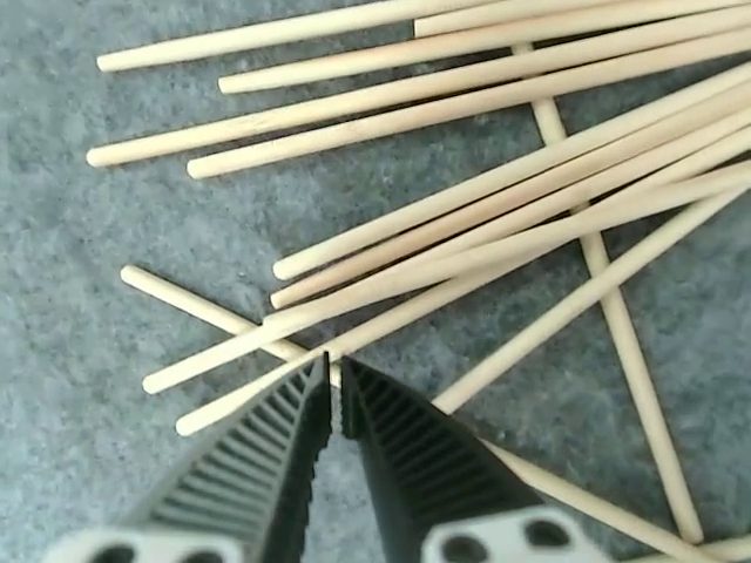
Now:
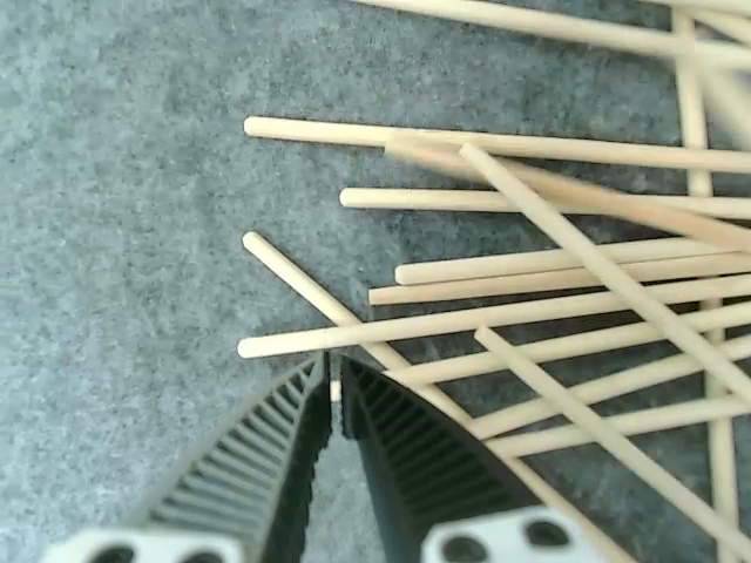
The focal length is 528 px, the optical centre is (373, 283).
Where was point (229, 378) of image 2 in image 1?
[151, 409]
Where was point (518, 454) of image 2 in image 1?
hidden
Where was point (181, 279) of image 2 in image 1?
[79, 328]
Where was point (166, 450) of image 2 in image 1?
[114, 491]
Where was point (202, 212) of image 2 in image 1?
[78, 260]
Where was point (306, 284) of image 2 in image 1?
[194, 302]
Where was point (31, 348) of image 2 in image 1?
out of view
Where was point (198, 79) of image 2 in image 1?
[36, 131]
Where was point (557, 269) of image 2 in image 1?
[423, 224]
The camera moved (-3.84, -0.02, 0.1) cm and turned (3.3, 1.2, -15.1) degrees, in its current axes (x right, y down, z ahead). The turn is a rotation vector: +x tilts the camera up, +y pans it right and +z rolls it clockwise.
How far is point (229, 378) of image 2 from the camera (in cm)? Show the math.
Same point in image 1: (151, 409)
Lens distortion: small
With the camera's turn undone = (151, 409) rotated by (-3.3, -1.2, 15.1) degrees = (105, 377)
Shift in x = 105 - 229 = -124 px
Pixels from centre = 105 - 373 = -268 px
Depth = (focal length * move right - pixels from centre * move ahead) / shift = (528 * (-3.84) - (-268) * 0.1) / (-124) = (-2027.52 - (-26.8)) / (-124) = -2000.72 / (-124) = 16.1 cm
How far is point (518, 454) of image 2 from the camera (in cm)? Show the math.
Same point in image 1: hidden, so can't triangulate
Depth by eye ≈ 15.3 cm
